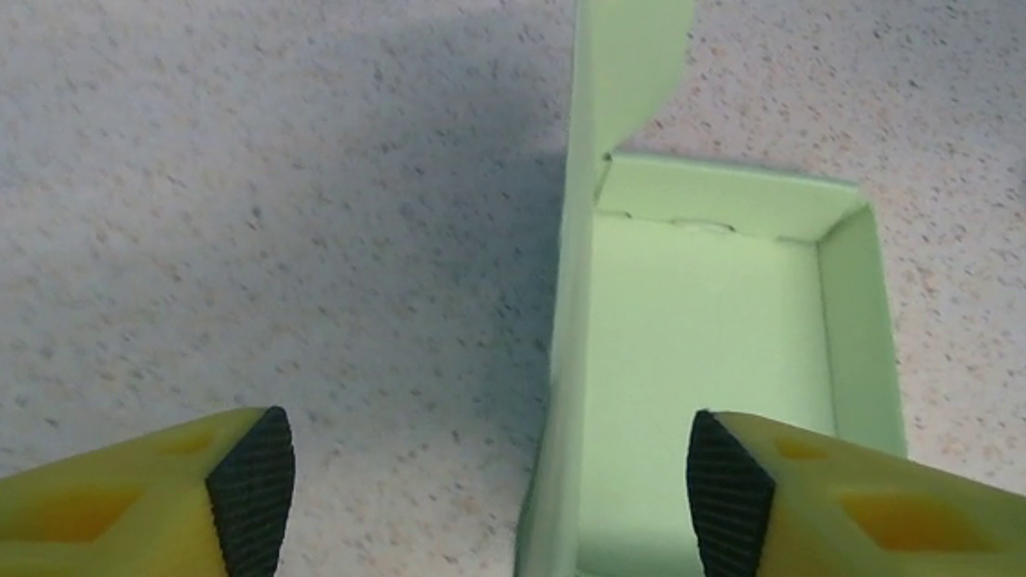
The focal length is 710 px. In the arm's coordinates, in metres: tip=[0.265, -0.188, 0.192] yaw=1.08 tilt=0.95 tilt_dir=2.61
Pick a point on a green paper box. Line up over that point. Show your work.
Green paper box: pixel (720, 287)
Spot straight below the gripper: (458, 514)
Offset right in the picture ≈ 0.106 m
Offset up in the picture ≈ 0.087 m
Picture right, in the arm's axes = (cos(yaw), sin(yaw)) = (cos(1.08), sin(1.08)) = (0.471, 0.882)
Picture up, in the arm's axes = (-sin(yaw), cos(yaw)) = (-0.882, 0.471)
Move = offset right · picture right + offset up · picture up = 0.106 · (0.471, 0.882) + 0.087 · (-0.882, 0.471) = (-0.027, 0.134) m
Target = tip + move = (0.265, -0.188) + (-0.027, 0.134) = (0.238, -0.054) m
Distance to move = √((-0.027)² + 0.134²) = 0.137 m
Lined up before the move (within 0.02 m)? 0.137 ≥ 0.02, so no
